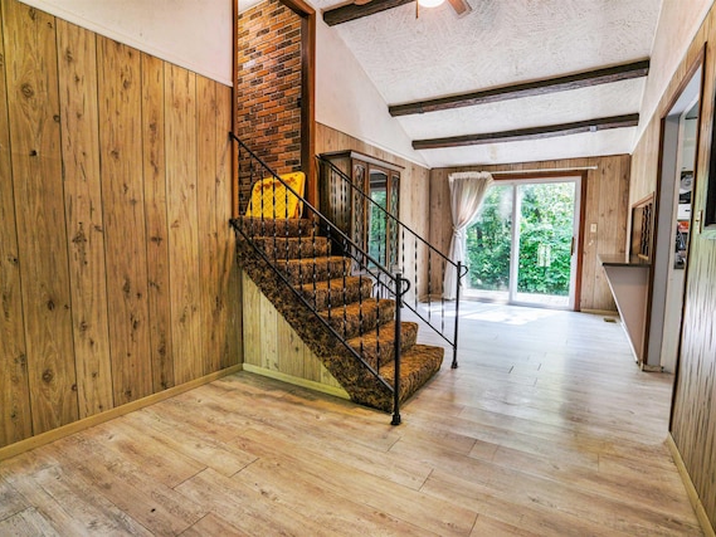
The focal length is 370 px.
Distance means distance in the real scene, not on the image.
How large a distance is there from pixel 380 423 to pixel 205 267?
1.76 meters

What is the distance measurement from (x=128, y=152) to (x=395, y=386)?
7.52 feet

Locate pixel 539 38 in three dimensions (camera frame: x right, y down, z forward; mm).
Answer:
(1869, -2375, 3872)

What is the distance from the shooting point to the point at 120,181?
94.0 inches

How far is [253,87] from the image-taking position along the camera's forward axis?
432 cm

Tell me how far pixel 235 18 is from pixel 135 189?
1657mm

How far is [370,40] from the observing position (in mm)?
4384

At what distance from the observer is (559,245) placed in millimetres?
6170

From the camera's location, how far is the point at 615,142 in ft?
17.6

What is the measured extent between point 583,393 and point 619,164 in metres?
4.38

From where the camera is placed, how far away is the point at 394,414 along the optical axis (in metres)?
2.35

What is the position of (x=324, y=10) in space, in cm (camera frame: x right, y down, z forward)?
(-36, -276, 401)

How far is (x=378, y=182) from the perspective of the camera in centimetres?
460

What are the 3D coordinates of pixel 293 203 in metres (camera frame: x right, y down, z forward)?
(-0.65, -0.66, 3.80)

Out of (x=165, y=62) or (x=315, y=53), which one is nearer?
(x=165, y=62)

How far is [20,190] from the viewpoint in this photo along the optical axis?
1.97 metres

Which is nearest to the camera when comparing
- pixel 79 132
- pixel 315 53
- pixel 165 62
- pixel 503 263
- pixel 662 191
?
pixel 79 132

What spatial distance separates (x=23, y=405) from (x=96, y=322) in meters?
0.54

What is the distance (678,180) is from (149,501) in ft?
13.8

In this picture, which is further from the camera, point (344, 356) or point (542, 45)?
point (542, 45)

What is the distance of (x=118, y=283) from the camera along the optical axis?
242cm

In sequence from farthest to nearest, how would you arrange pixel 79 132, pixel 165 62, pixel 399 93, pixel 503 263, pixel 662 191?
pixel 503 263, pixel 399 93, pixel 662 191, pixel 165 62, pixel 79 132
